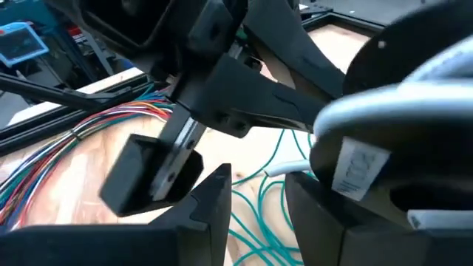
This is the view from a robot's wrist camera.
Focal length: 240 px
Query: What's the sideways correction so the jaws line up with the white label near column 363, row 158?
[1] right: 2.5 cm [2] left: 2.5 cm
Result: 1
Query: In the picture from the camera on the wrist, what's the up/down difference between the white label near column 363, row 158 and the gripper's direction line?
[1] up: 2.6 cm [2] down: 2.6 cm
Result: 1
